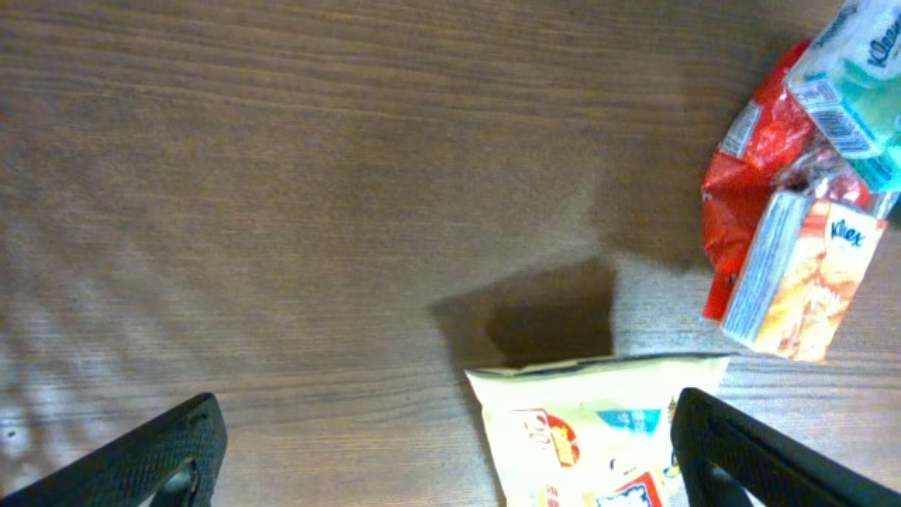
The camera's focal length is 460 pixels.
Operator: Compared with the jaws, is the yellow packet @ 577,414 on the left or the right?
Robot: right
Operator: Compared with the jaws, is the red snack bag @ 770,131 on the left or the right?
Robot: right
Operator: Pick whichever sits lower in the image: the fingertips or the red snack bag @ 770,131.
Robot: the fingertips
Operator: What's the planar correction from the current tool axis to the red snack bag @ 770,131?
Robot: 16.1 cm to the right, then 2.8 cm up
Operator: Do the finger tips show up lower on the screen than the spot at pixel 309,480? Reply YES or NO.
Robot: NO
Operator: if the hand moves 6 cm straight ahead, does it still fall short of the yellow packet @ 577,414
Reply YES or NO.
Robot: YES
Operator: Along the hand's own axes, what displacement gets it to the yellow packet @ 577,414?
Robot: 6.4 cm to the right, then 10.2 cm down, then 10.1 cm forward
